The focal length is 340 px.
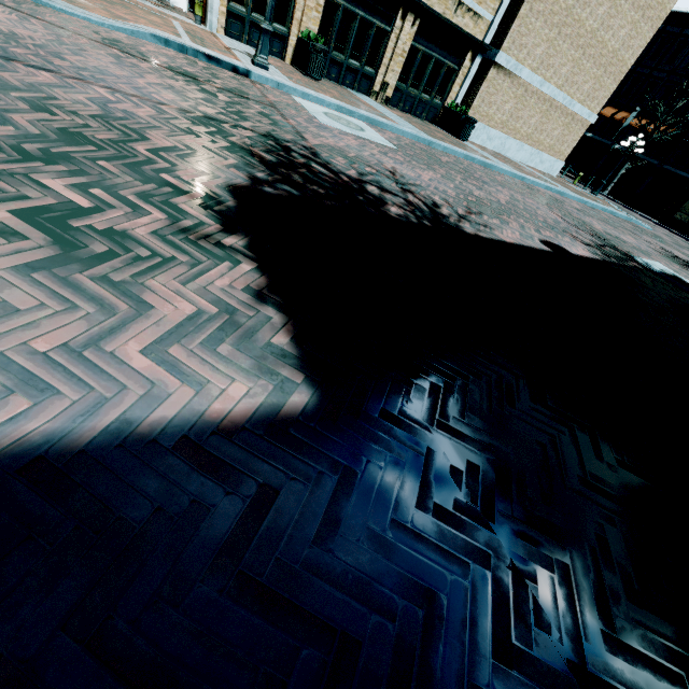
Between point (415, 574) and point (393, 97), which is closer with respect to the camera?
point (415, 574)

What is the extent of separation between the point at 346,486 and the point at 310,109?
8686 mm

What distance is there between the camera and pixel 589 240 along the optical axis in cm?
848

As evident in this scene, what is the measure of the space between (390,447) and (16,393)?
146cm

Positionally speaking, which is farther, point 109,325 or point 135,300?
point 135,300

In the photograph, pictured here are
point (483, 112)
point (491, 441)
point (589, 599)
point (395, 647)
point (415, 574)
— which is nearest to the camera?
point (395, 647)

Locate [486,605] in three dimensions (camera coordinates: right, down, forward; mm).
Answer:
(515, 950, 1254)

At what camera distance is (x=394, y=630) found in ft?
3.60

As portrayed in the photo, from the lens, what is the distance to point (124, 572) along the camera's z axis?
97 cm

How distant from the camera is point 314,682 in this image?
3.09ft

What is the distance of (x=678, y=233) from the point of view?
1066 inches

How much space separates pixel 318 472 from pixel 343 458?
141 mm

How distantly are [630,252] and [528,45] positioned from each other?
1289 centimetres

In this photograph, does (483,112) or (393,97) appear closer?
(393,97)

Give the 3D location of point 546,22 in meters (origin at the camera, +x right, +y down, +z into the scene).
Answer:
(9.06, -14.48, 15.47)

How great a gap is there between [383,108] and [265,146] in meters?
11.4

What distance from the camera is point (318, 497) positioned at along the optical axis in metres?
1.32

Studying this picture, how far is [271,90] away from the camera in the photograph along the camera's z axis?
7812mm

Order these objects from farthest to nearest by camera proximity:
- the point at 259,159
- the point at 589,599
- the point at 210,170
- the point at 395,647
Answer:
1. the point at 259,159
2. the point at 210,170
3. the point at 589,599
4. the point at 395,647

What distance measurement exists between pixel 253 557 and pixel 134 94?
5.22 m

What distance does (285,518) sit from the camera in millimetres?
1225

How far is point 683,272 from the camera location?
10.5 meters

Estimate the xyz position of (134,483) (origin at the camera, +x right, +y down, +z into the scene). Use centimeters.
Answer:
(-69, 46, 114)
